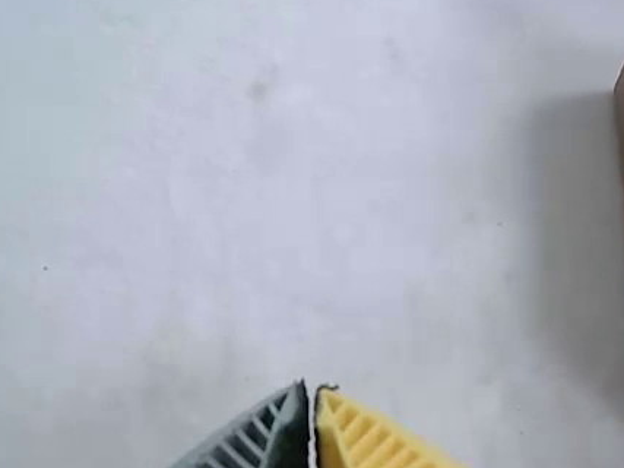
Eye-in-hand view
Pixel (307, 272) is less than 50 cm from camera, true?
Yes.
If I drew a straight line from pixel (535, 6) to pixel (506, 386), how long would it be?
20.0 cm.
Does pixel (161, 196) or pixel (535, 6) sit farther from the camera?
Pixel (535, 6).
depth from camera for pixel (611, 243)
22.9 cm.
